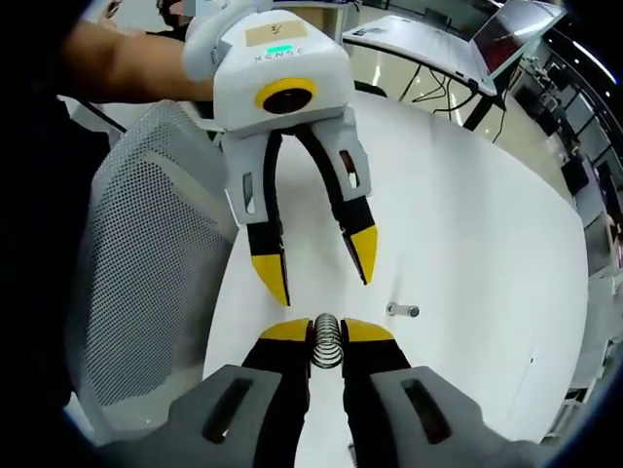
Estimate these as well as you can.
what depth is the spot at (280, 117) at 4.1 inches or so.
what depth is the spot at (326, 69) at 2.7 inches or so.
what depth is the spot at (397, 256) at 9.6 inches or so.
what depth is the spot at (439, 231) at 10.2 inches or so.
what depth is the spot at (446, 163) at 11.9 inches or so.
